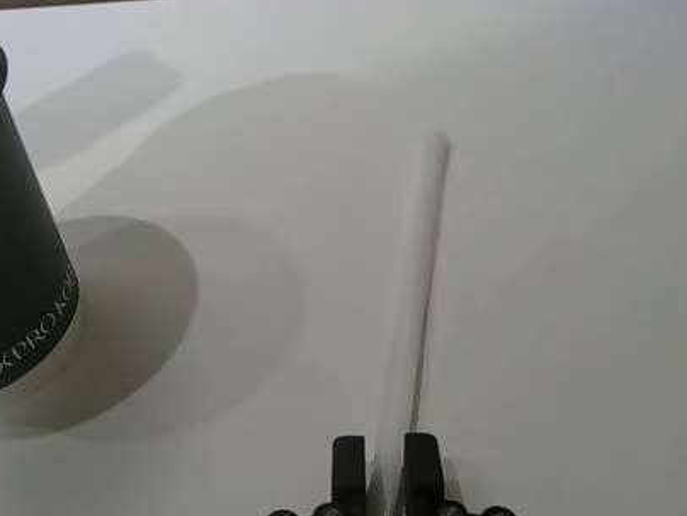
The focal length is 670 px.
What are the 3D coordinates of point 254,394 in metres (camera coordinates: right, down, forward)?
(-0.026, 0.040, 0.195)

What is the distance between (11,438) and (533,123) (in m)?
0.217

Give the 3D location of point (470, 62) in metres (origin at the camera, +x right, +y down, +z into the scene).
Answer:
(0.056, -0.086, 0.302)

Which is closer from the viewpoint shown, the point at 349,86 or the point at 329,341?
the point at 329,341

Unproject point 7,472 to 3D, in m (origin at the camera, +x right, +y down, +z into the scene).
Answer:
(-0.095, 0.060, 0.183)

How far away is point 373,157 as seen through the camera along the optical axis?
26.3 cm

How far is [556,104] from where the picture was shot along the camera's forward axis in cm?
27.7

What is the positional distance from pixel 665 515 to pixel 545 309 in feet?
0.227

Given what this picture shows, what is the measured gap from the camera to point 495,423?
18.4 cm

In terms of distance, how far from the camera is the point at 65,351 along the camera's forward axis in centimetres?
20.1

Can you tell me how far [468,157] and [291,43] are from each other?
0.118m

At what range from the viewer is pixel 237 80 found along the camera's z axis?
1.015 feet

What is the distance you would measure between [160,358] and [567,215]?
145mm

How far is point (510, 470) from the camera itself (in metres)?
0.174

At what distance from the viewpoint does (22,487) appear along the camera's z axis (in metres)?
0.179

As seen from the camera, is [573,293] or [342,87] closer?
[573,293]

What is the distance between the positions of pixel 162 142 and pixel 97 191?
0.035 m

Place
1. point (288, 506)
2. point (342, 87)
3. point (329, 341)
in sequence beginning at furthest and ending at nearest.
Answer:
point (342, 87) > point (329, 341) > point (288, 506)

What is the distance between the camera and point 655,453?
0.175 meters

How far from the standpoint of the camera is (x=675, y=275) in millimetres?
214

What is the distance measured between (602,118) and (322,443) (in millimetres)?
175

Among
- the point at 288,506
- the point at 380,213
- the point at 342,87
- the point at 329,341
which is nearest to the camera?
the point at 288,506

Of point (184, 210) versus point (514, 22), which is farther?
point (514, 22)
